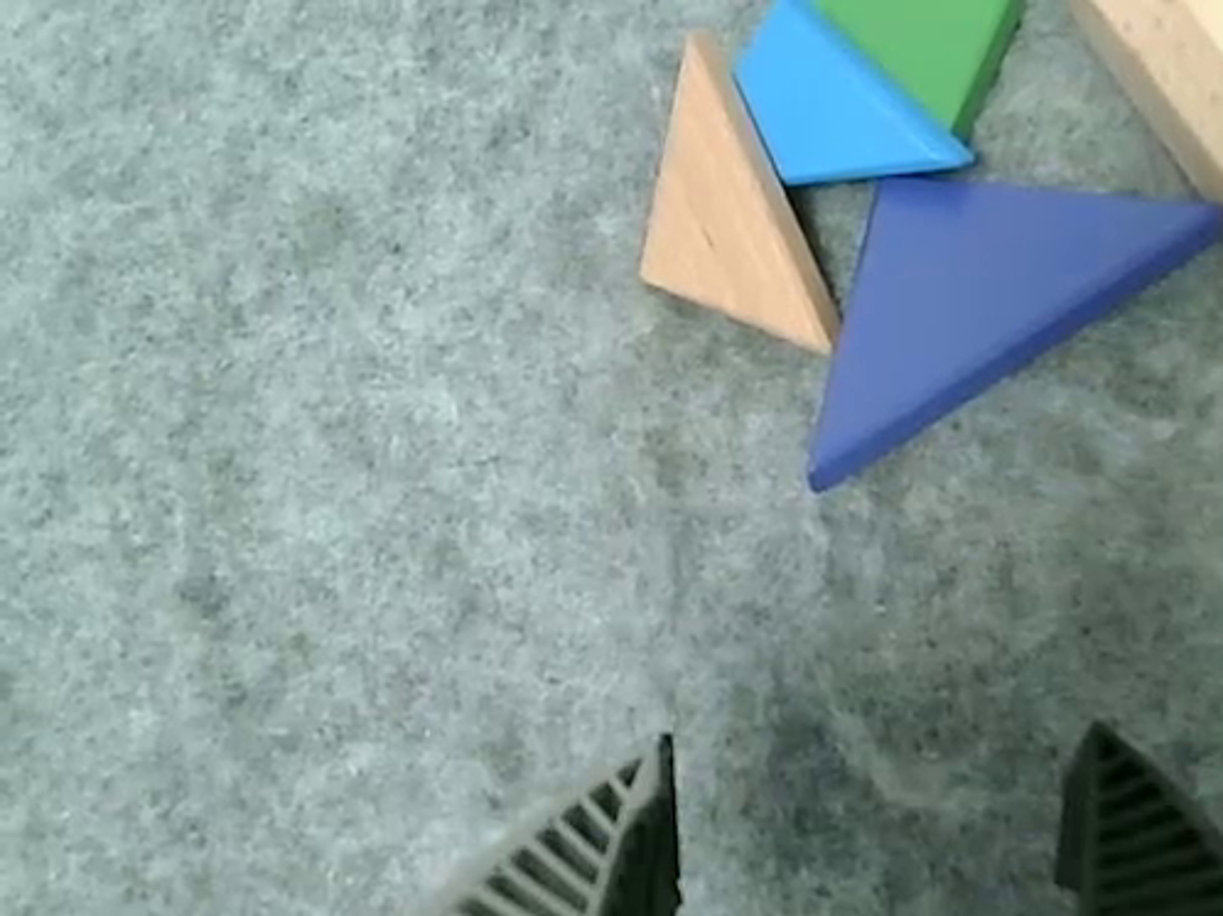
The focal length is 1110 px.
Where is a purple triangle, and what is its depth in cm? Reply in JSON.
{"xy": [978, 276], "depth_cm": 14.0}
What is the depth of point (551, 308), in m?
0.159
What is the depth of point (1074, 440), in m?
0.136
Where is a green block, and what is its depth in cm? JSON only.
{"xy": [941, 47], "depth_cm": 14.9}
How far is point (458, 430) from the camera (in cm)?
15.7
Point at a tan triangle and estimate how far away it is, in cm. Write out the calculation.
Location: (728, 246)
Endpoints: (646, 244), (778, 184)
Size in the image = sqrt((778 - 646)^2 + (244 - 184)^2) = 145 px
Actual size: about 1.9 cm
Distance from the camera = focal length * actual size / size in the image = 1110 * 1.9 / 145 = 14.5 cm
